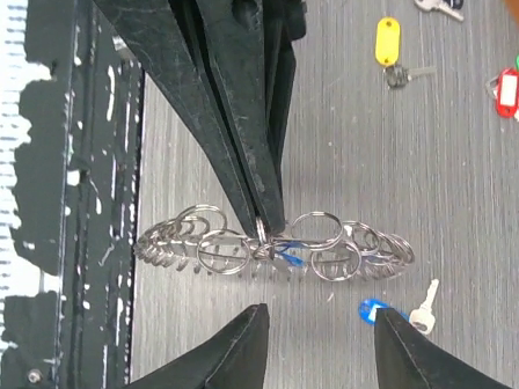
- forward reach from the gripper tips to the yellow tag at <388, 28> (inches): 15
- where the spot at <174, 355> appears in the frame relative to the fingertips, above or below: below
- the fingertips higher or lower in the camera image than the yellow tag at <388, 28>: lower
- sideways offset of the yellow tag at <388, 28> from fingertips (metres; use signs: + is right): 0.06
